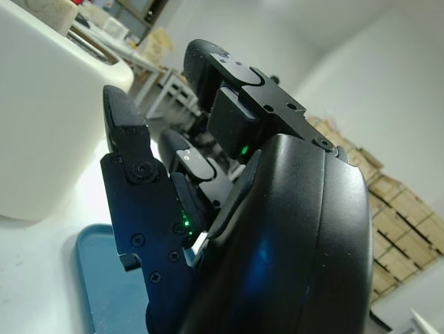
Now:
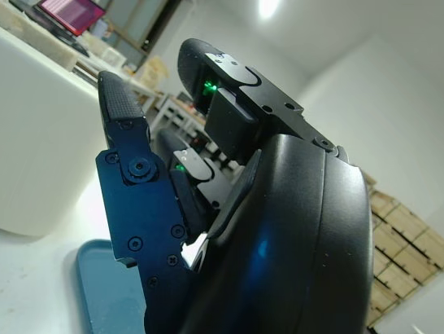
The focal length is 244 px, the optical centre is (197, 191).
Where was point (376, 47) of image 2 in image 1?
[393, 23]
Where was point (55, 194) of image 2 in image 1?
[51, 176]
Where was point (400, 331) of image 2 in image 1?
[398, 314]
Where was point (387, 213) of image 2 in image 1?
[392, 197]
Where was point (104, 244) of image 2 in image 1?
[105, 229]
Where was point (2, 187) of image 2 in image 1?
out of view
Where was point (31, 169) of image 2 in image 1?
[23, 149]
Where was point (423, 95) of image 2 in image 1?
[438, 76]
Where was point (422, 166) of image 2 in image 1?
[432, 151]
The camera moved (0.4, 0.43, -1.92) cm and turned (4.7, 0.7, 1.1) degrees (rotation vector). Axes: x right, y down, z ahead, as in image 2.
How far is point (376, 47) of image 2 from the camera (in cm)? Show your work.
Match in image 1: (393, 23)
Lens distortion: too large to triangulate
Depth ≈ 342.8 cm
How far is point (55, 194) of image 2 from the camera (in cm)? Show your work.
Match in image 1: (51, 176)
Lens distortion: small
With the camera's turn undone = (51, 176) rotated by (-4.7, -0.7, -1.1) degrees = (47, 199)
Parallax in x = 47 − 55 = -8 px, too small to triangulate
Depth ≈ 23.2 cm
